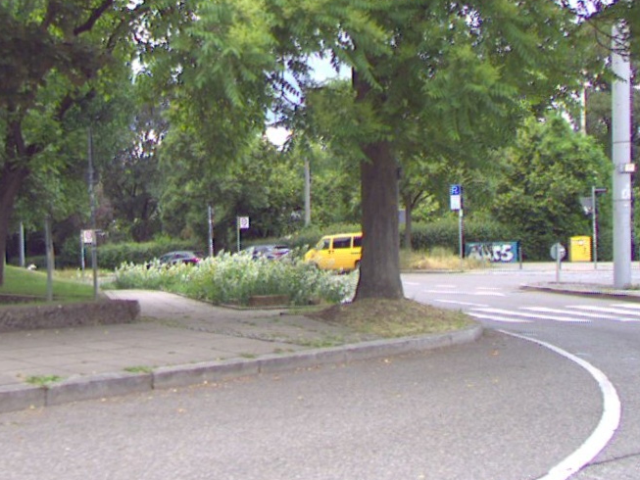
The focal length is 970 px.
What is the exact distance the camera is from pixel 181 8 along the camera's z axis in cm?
957

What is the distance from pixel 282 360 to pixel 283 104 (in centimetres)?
301

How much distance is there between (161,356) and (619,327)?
8147 mm

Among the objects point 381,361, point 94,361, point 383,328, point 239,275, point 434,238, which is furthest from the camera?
point 434,238

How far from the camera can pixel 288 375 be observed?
8.79m

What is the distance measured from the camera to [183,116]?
2452 cm

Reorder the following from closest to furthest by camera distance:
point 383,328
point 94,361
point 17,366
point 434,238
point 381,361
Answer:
point 17,366
point 94,361
point 381,361
point 383,328
point 434,238

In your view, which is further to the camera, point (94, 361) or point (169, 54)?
point (169, 54)

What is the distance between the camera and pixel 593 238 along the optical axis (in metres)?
55.3

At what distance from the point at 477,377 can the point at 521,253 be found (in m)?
46.5

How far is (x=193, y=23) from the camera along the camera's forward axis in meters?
8.53

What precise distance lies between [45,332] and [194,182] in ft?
150

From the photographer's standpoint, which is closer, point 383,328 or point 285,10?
point 285,10

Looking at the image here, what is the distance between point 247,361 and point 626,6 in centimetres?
711

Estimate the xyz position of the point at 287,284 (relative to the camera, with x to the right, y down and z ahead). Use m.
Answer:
(-0.73, 0.91, 21.11)

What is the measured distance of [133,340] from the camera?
9.53 metres

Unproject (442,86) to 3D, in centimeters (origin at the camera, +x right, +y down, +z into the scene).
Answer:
(119, -149, 1030)

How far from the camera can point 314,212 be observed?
198 ft

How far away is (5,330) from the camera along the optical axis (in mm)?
9687

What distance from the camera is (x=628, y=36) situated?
1415 centimetres

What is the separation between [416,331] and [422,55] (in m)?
2.98

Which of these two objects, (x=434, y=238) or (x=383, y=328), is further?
(x=434, y=238)

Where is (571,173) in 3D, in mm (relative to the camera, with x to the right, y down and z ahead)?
(12634, -3344, 54555)
